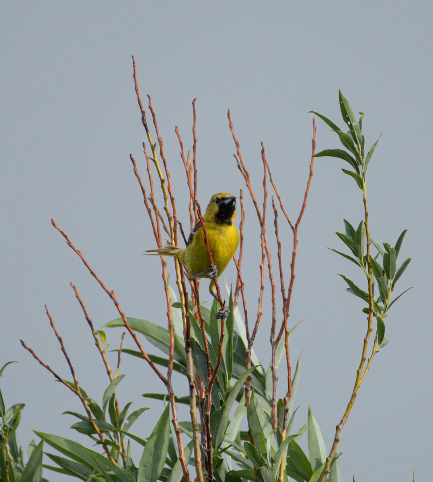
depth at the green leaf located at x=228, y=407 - 76.7 cm
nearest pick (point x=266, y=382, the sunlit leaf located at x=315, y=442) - the sunlit leaf located at x=315, y=442
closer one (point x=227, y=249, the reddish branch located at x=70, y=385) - the reddish branch located at x=70, y=385
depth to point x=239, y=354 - 93.2 cm
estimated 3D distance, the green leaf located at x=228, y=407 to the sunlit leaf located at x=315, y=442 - 9.5 cm
